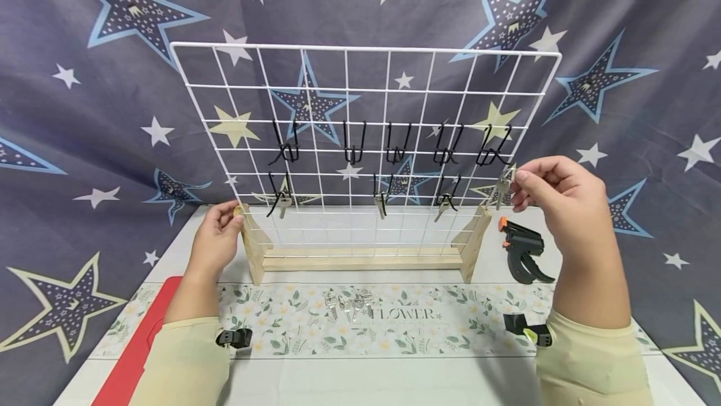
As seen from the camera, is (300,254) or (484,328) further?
(300,254)

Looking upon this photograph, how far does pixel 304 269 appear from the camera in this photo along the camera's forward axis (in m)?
0.601

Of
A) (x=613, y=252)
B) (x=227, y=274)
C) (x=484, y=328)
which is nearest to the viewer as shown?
(x=613, y=252)

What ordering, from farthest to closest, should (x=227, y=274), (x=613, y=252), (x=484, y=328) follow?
(x=227, y=274), (x=484, y=328), (x=613, y=252)

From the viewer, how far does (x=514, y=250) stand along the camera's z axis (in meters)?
0.645

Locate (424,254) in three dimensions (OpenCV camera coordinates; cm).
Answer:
(12.7, 12.7, 60.6)

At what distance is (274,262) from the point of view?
1.984 feet

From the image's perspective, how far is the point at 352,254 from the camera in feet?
1.982

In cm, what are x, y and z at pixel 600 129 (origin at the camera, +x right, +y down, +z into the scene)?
(52.8, -18.5, 61.7)

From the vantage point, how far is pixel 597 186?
0.282 metres

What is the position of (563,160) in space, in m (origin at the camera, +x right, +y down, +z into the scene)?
(0.220, -0.053, 0.306)

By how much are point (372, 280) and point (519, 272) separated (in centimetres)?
32.9

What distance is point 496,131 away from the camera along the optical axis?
2.065 feet

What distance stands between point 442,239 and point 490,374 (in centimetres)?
26.6

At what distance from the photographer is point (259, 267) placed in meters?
0.579

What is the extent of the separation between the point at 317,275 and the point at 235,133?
41.1 cm

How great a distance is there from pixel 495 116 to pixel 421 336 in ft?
1.770

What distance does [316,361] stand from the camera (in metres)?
0.461

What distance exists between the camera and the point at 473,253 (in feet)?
1.818

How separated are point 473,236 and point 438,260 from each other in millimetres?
110

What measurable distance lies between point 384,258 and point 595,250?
39.2 cm

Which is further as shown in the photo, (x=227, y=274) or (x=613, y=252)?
(x=227, y=274)
